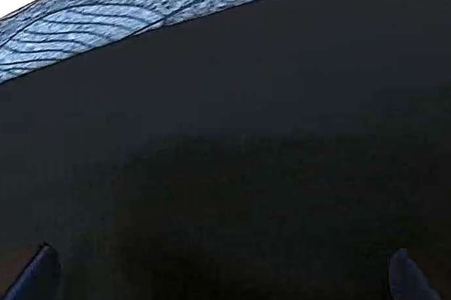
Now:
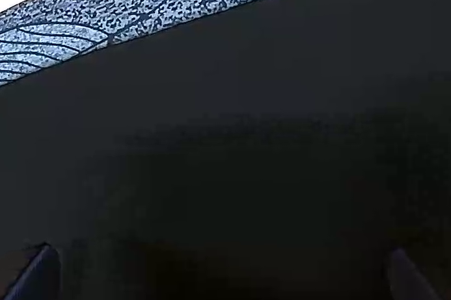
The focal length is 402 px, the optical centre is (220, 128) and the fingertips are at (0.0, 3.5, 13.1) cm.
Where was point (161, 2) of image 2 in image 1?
out of view
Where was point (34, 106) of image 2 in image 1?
[83, 86]
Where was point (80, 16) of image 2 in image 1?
out of view
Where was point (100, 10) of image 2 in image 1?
out of view
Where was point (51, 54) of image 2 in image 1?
[104, 33]
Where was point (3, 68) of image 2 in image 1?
[53, 47]
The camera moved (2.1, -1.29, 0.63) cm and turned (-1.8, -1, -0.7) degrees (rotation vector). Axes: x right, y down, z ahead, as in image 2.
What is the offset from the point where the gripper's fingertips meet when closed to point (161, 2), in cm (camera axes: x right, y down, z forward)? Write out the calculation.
Match in image 1: out of view, so can't triangulate
Depth by eye ≈ 13.9 cm
Right of the camera ≈ -2.1 cm
Down from the camera ≈ -4.6 cm
From the fingertips = (right, down, depth) - fingertips = (-2.1, -4.6, 13.9) - (0.0, 3.5, 13.1) = (-2.1, -8.1, 0.8) cm
If I closed now, would that point be between the fingertips? no
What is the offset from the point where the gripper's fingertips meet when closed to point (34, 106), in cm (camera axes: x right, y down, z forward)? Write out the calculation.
Match in image 1: (83, 86)
Lens distortion: too large to triangulate
Depth by eye ≈ 13.8 cm
Right of the camera ≈ -6.9 cm
Down from the camera ≈ -0.8 cm
From the fingertips = (right, down, depth) - fingertips = (-6.9, -0.8, 13.8) - (0.0, 3.5, 13.1) = (-6.9, -4.3, 0.7) cm
If I closed now, would that point be between the fingertips? no
